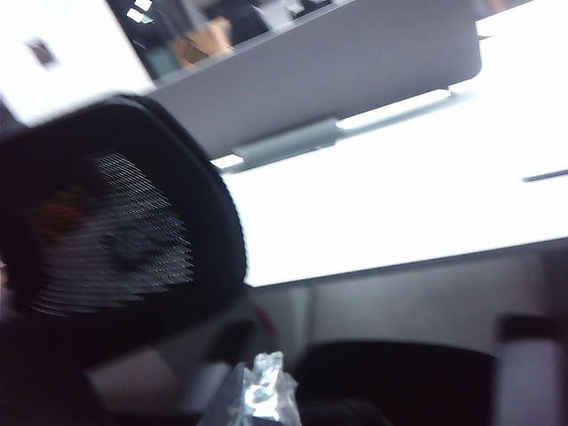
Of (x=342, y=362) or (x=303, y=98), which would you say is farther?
(x=303, y=98)

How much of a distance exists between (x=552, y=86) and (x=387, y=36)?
442 mm

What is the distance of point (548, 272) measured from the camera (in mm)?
1374

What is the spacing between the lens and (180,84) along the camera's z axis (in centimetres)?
133.9

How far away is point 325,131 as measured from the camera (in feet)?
4.298

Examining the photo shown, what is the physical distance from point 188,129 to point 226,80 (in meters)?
0.243

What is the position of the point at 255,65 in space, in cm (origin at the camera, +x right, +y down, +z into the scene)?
(-10.5, -45.4, 125.2)

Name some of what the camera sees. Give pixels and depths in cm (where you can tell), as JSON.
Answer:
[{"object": "grey divider panel", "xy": [338, 80], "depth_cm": 123.4}, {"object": "headrest", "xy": [114, 231]}, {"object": "table", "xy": [399, 194], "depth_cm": 86.5}]

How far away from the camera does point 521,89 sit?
1.082 meters

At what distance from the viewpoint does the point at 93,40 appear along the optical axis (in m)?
2.696

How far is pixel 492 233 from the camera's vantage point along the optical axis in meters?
0.656

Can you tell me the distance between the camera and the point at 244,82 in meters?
1.292

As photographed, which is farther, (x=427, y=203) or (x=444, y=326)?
(x=444, y=326)

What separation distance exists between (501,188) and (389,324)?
93.3cm

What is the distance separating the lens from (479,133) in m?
0.961

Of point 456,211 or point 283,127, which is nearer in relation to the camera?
point 456,211

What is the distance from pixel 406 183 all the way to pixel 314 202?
0.722ft

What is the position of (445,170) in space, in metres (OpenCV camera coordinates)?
(0.338, -0.089, 0.877)
